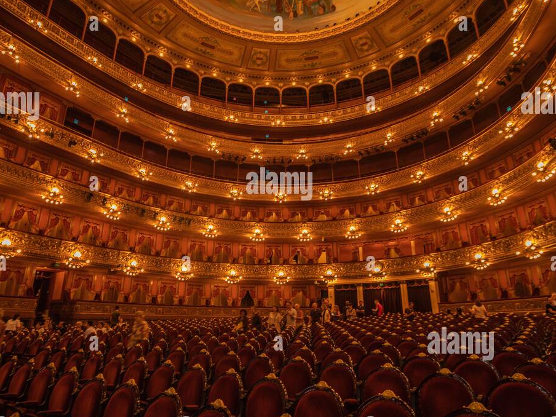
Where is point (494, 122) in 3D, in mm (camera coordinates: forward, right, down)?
(15356, 9916, -3944)

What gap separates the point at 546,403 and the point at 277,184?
20351 millimetres

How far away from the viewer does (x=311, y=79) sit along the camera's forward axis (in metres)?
23.5

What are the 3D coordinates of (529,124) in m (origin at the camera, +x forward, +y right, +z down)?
(13.07, 9.78, -3.26)

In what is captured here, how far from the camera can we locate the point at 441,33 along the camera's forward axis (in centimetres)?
1943

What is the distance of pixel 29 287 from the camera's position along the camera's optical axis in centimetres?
1382

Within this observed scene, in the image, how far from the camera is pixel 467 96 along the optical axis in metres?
16.5

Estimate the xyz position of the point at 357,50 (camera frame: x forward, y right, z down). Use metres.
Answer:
(21.87, 5.12, -10.26)

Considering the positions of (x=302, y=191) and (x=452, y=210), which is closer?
(x=452, y=210)

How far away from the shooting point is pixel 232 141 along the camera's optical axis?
21.3m

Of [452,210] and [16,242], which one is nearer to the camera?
[16,242]

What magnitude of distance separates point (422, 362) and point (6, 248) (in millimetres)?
14854

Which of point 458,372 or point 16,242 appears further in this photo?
point 16,242

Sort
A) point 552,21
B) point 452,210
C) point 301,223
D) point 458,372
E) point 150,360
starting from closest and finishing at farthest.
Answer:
point 458,372, point 150,360, point 552,21, point 452,210, point 301,223

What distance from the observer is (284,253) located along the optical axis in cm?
2087

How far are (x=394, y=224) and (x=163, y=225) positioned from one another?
40.8ft

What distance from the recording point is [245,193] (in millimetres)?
20834

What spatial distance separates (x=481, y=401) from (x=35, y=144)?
1792 centimetres

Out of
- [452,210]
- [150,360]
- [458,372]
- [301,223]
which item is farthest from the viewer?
[301,223]

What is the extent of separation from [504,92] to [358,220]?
932cm

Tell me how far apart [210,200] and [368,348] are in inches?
663

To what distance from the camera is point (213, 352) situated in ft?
18.4

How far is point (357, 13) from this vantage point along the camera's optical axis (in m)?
20.4
